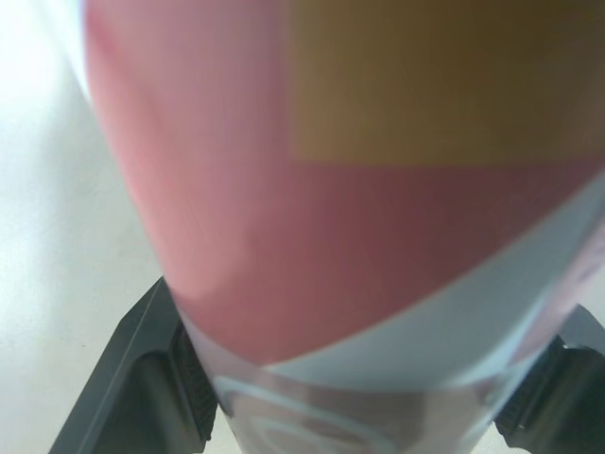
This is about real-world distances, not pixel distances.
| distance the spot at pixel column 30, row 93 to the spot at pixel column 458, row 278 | 16.1 centimeters. |
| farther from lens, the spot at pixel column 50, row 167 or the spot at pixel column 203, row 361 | The spot at pixel column 50, row 167. |
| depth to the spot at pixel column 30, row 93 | 13.8 centimeters. |
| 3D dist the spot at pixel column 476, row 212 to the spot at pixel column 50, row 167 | 14.4 centimeters. |
